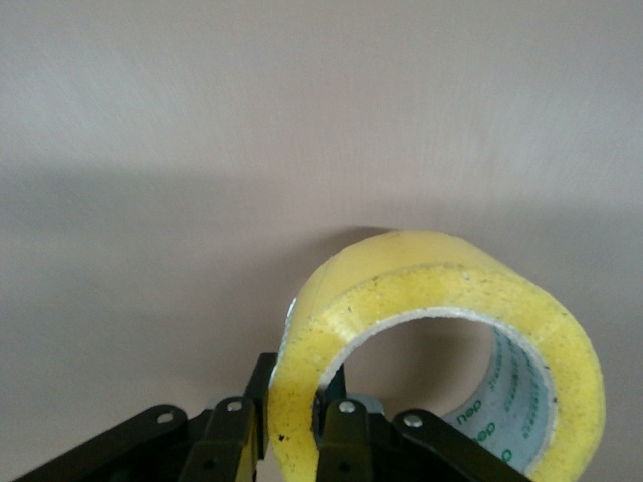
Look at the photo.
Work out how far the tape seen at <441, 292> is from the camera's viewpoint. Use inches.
5 in.
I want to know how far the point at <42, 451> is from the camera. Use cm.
21 cm.
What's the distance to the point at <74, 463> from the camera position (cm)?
9 cm.
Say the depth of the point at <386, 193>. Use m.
0.19 m.
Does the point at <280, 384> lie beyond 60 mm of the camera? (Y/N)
Y.
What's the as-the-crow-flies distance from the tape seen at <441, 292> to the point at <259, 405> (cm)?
7 cm.
